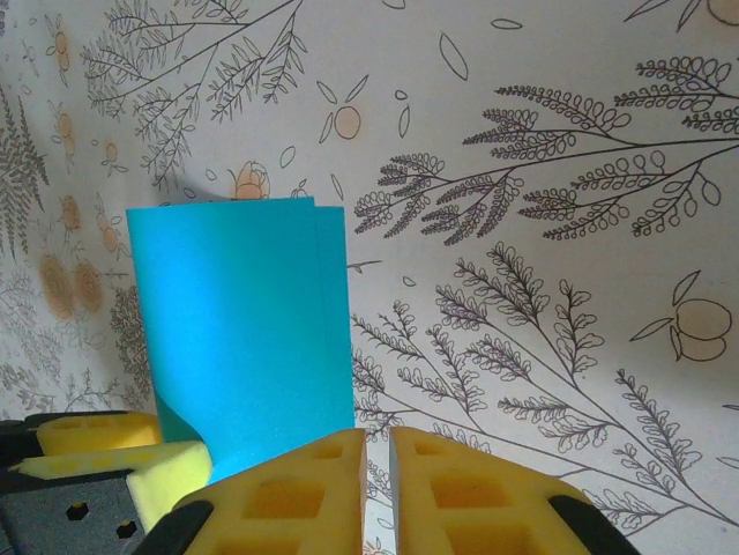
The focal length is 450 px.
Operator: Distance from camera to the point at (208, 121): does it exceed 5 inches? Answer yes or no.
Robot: Yes
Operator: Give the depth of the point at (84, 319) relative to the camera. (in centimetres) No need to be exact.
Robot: 25 centimetres
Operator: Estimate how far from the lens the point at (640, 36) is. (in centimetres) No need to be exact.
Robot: 9 centimetres
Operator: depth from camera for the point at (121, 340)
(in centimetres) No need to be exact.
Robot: 23 centimetres
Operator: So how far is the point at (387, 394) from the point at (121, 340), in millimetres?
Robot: 163 millimetres
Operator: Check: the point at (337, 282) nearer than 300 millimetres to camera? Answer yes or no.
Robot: Yes
